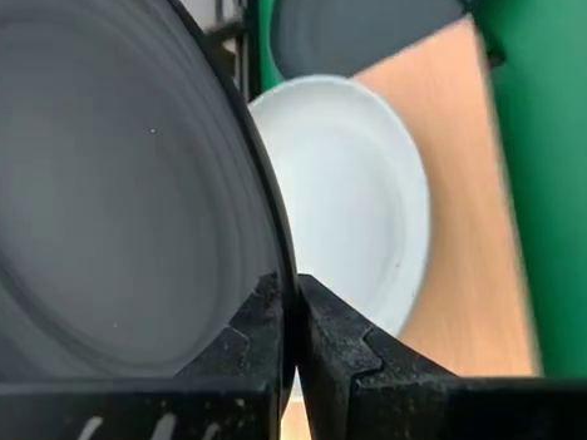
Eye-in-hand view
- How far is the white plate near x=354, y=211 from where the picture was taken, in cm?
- 24 cm
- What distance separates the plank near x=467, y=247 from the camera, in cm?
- 20 cm
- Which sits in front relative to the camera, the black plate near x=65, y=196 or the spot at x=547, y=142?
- the black plate near x=65, y=196
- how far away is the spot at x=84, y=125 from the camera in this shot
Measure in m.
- 0.12 m
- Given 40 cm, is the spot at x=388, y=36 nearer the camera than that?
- yes
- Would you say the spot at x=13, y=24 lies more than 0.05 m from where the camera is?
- yes
